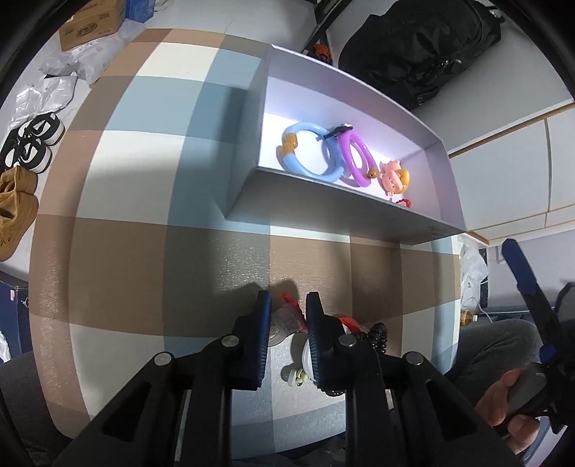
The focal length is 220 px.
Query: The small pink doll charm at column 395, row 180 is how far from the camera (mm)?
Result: About 177 millimetres
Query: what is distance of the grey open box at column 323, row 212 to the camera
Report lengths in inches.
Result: About 4 inches
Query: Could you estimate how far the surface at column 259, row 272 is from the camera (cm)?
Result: About 13 centimetres
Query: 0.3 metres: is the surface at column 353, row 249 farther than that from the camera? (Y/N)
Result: N
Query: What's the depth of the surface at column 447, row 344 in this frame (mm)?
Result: About 207 millimetres
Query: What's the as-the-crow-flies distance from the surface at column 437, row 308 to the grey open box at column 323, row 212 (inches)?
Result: About 8 inches
